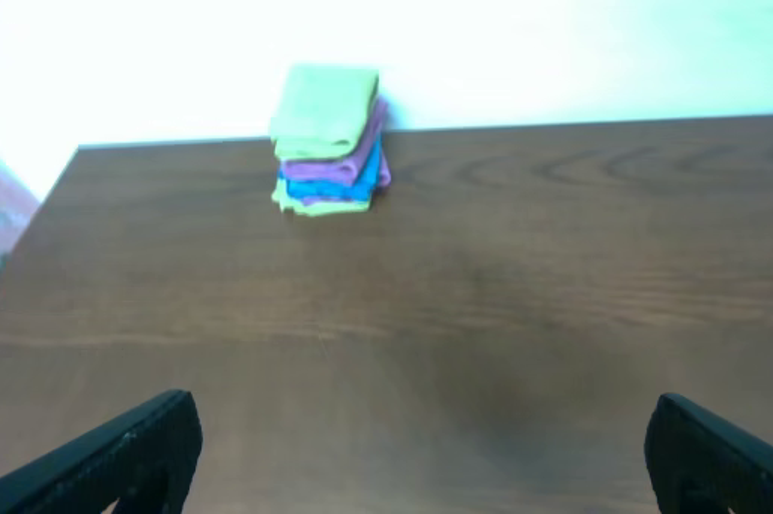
Q1. How far off is the cloth at (x=319, y=117) from whoever took this picture?
A1. 562 millimetres

Q2. How much is the width of the cloth at (x=319, y=117)?
A2. 107 millimetres

